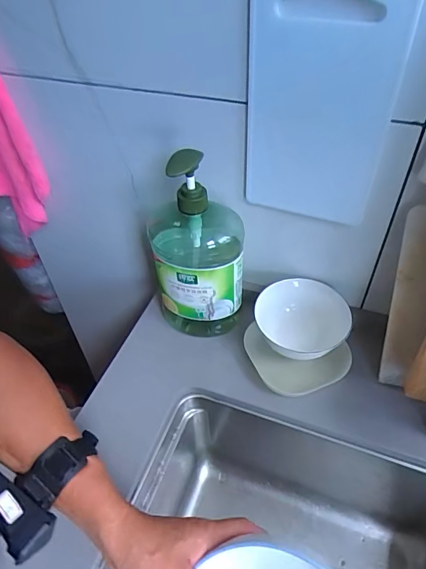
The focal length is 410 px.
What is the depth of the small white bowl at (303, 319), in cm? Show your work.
Endpoints: (254, 319), (352, 319)
Physical size ≈ 13.6 cm
Apparent size = 352 - 254 = 98 px
Distance = focal length · physical size / apparent size = 410 · 13.6 / 98 = 56.9 cm
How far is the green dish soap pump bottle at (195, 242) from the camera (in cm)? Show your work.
Endpoints: (195, 149), (195, 335)
Physical size ≈ 24.3 cm
Apparent size = 335 - 149 = 186 px
Distance = focal length · physical size / apparent size = 410 · 24.3 / 186 = 53.6 cm
